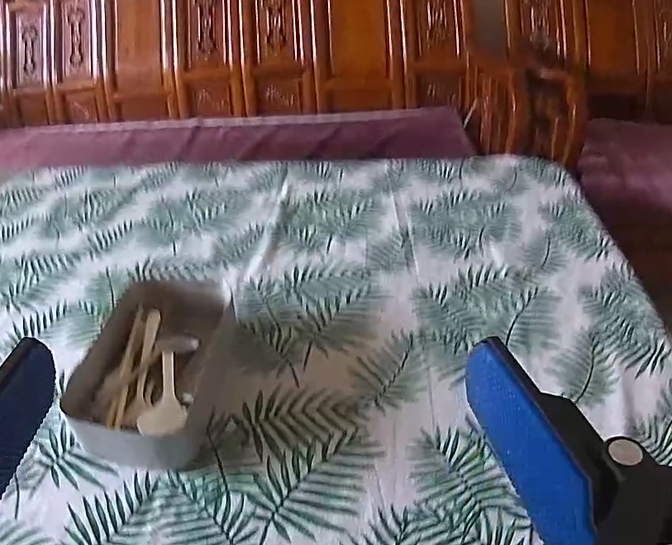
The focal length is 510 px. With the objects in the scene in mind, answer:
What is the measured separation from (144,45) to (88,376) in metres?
1.342

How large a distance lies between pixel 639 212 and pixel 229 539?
985 millimetres

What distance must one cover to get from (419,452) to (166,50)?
56.92 inches

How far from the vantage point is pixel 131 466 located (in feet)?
1.305

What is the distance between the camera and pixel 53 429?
421mm

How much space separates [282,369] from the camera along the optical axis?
50.1cm

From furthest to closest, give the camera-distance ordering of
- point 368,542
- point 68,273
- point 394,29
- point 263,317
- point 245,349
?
point 394,29, point 68,273, point 263,317, point 245,349, point 368,542

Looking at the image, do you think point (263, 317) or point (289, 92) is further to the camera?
point (289, 92)

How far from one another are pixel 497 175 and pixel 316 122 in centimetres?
68.4

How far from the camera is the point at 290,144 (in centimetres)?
126.2

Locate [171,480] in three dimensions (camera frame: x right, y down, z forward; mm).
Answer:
(-131, 180, 390)

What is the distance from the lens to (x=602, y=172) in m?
1.010

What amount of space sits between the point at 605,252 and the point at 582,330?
0.176 meters

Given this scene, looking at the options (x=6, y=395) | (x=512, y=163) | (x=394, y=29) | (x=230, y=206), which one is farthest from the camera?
(x=394, y=29)

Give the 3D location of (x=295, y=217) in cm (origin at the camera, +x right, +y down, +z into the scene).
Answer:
(-5.9, -8.0, 74.3)

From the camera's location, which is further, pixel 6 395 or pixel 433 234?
pixel 433 234

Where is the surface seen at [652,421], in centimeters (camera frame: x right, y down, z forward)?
(31.0, 15.3, 41.2)

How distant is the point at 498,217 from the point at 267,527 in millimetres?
539

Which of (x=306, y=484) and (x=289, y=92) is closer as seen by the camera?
(x=306, y=484)

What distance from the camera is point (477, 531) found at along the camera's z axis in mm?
350

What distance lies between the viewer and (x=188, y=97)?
1479 mm

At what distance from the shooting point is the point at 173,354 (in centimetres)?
48.7

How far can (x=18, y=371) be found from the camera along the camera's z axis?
3.58 inches
